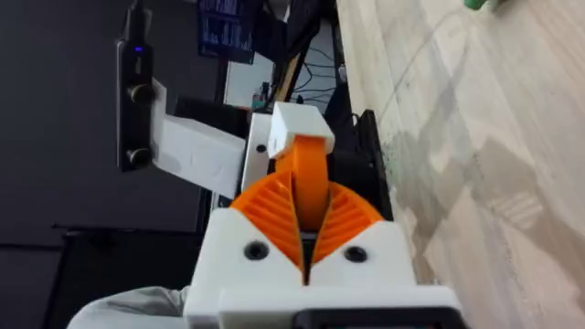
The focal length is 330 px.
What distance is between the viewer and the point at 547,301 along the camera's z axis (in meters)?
0.220

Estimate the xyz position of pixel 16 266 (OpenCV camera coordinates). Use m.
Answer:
(-1.416, 0.541, 1.693)

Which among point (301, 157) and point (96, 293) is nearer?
point (301, 157)

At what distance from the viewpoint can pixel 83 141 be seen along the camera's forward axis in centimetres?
212.8

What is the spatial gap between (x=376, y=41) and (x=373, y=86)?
73 millimetres

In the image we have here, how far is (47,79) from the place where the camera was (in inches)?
89.89

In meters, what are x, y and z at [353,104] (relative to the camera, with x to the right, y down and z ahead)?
(0.101, -0.098, 0.593)

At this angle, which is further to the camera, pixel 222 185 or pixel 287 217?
pixel 222 185

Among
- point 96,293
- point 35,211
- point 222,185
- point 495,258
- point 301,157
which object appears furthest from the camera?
point 35,211

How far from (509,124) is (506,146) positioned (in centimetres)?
1.7

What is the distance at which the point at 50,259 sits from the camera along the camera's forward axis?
173.8 cm

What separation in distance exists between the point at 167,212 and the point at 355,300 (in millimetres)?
2105

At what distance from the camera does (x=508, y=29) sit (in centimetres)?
27.7

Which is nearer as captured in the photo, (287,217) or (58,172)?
(287,217)

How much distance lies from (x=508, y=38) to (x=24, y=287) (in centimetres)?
218.8

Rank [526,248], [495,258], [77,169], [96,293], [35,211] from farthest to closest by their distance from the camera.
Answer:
[77,169], [35,211], [96,293], [495,258], [526,248]

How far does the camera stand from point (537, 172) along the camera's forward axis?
0.236 meters

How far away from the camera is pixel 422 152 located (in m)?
0.372

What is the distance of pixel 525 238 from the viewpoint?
0.240 meters

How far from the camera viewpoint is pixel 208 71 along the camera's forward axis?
2.714 m

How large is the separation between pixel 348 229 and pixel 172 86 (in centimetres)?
264.5

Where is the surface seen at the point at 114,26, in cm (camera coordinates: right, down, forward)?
(-145.4, -106.6, 267.4)

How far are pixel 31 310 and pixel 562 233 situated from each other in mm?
2141
